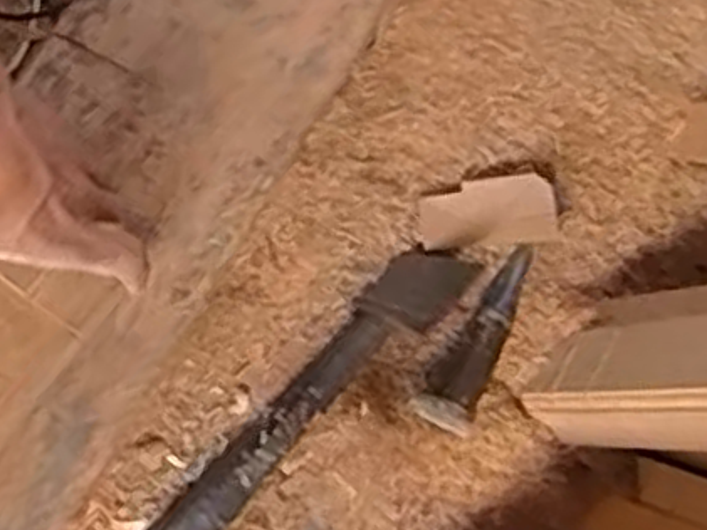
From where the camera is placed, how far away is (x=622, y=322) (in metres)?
0.818

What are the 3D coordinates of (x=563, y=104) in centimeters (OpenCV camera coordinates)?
(16.4, -12.8, 89.1)

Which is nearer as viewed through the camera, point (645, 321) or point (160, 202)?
point (160, 202)

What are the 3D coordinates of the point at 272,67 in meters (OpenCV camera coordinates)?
(-0.052, -0.126, 0.699)

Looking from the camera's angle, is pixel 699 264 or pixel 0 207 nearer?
pixel 0 207

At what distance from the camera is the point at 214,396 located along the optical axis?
0.856m

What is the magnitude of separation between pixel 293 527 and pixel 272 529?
0.051 ft

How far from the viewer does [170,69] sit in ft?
2.258

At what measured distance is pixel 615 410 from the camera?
0.775m

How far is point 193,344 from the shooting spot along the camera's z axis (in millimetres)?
860

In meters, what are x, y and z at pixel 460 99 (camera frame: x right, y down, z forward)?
(0.084, -0.132, 0.888)

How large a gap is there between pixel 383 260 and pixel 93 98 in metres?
0.302

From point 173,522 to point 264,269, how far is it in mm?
207

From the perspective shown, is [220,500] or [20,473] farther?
[220,500]

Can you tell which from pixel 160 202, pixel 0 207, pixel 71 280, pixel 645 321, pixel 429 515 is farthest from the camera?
pixel 429 515

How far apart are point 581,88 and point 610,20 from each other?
0.058 metres

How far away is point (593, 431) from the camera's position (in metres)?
0.818

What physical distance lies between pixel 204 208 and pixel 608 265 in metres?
0.373

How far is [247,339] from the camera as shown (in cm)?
86.2

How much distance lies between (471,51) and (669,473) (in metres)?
0.351

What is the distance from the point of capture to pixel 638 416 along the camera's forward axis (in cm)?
76.2

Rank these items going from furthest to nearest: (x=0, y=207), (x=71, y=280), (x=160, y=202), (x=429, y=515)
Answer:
(x=429, y=515) → (x=160, y=202) → (x=71, y=280) → (x=0, y=207)

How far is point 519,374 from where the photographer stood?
87.9 cm
